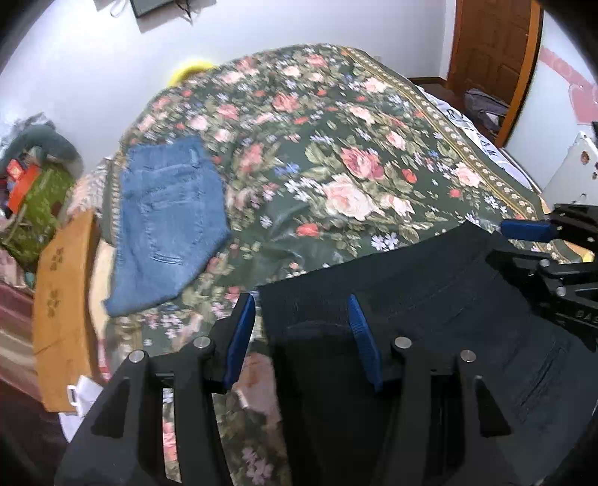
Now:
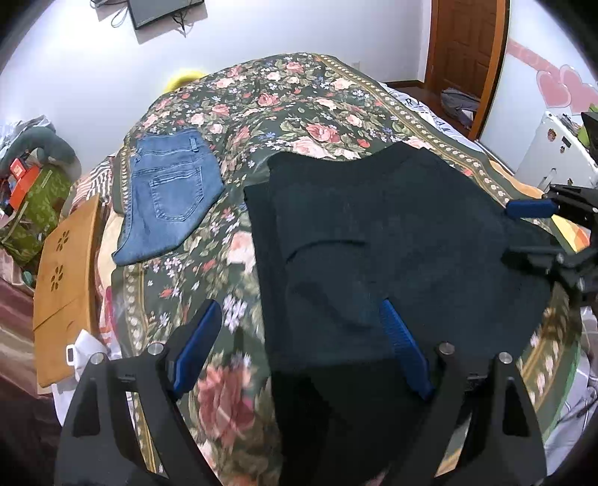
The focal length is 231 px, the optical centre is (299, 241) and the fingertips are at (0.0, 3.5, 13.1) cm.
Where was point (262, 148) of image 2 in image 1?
[281, 195]
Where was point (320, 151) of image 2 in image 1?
[364, 202]
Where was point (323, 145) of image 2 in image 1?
[365, 189]
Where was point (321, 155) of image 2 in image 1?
[365, 211]
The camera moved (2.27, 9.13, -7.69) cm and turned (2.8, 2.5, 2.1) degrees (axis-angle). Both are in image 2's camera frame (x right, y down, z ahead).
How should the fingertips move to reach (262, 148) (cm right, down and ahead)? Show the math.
In image 1: (281, 195)
Lens distortion: too large to triangulate
Estimated depth ~ 28.7 cm
Right of the camera ~ -5.0 cm
Down from the camera ~ -12.4 cm
From the fingertips = (right, down, depth) - fingertips = (-5.0, -12.4, 28.7) - (0.0, 3.5, 13.1) = (-5.0, -15.9, 15.6) cm
Between the fingers? no
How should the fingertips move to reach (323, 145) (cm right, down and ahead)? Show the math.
In image 1: (365, 189)
Lens distortion: too large to triangulate
Estimated depth ~ 31.3 cm
Right of the camera ~ 3.4 cm
Down from the camera ~ -13.8 cm
From the fingertips = (right, down, depth) - fingertips = (3.4, -13.8, 31.3) - (0.0, 3.5, 13.1) = (3.4, -17.3, 18.2) cm
Between the fingers? no
